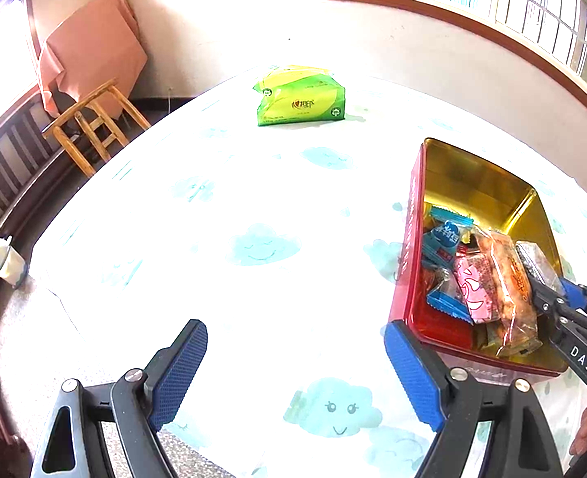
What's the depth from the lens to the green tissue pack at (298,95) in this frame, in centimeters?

31.9 centimetres.

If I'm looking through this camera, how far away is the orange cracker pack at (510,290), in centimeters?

12.2 centimetres.

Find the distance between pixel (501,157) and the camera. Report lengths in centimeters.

32.6 centimetres.

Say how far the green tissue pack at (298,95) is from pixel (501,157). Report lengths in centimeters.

37.1 centimetres.

